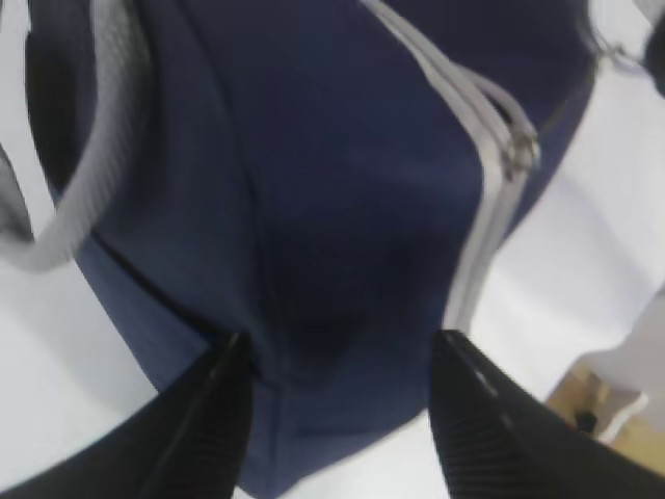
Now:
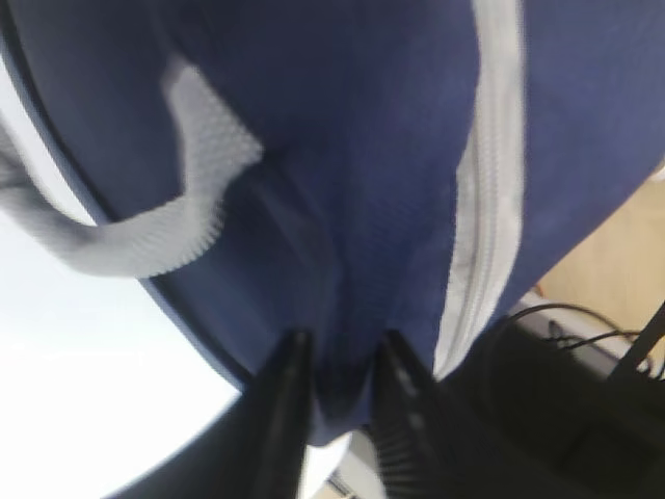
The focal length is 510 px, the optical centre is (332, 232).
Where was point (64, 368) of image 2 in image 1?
out of view
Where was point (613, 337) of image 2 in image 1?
out of view
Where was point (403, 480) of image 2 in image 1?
on the gripper
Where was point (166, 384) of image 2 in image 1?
out of view
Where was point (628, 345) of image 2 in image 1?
out of view
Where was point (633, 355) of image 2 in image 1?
out of view
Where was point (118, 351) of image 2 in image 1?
out of view
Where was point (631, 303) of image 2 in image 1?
out of view
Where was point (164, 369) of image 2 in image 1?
out of view
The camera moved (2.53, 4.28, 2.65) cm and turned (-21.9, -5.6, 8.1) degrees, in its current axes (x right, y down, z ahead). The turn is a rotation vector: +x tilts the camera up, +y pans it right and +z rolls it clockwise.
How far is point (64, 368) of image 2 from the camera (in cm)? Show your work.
Match in image 1: out of view, so can't triangulate
Depth ~ 28.7 cm
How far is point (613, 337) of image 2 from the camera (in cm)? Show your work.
Match in image 1: out of view, so can't triangulate
Depth ~ 60.7 cm
